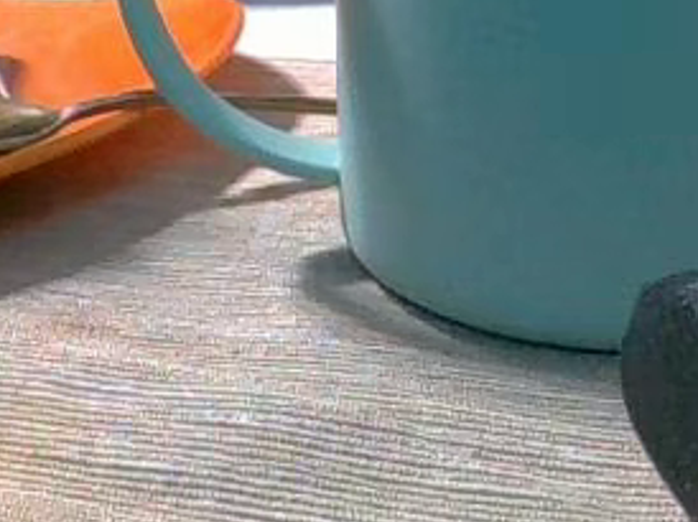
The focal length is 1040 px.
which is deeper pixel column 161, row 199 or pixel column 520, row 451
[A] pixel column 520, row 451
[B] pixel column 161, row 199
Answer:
[B] pixel column 161, row 199
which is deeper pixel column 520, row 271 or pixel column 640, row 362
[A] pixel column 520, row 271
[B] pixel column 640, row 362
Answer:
[A] pixel column 520, row 271
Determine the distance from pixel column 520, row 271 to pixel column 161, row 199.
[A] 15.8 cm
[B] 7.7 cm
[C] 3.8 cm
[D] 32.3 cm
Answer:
[B] 7.7 cm
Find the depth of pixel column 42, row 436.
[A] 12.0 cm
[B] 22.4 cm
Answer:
[A] 12.0 cm
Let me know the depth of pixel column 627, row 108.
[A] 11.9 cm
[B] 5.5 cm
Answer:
[A] 11.9 cm
